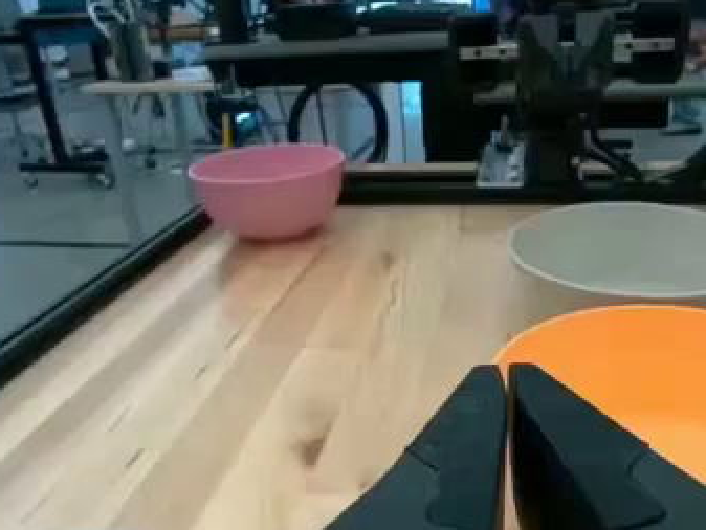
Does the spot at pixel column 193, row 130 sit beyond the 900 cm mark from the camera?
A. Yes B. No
B
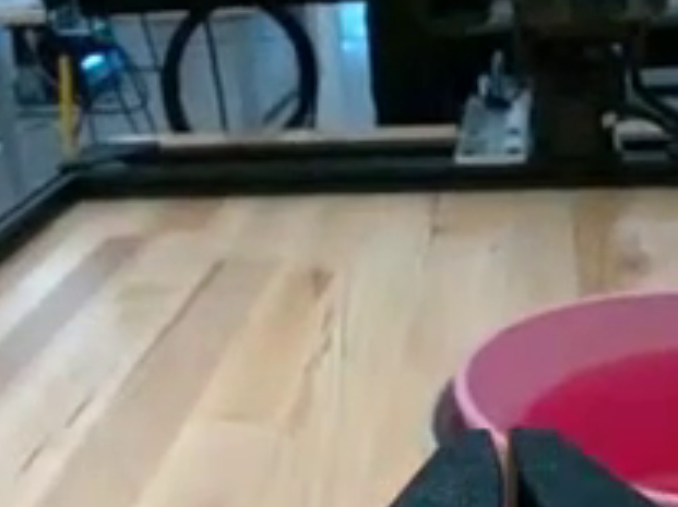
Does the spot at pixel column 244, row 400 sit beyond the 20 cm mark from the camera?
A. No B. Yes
B
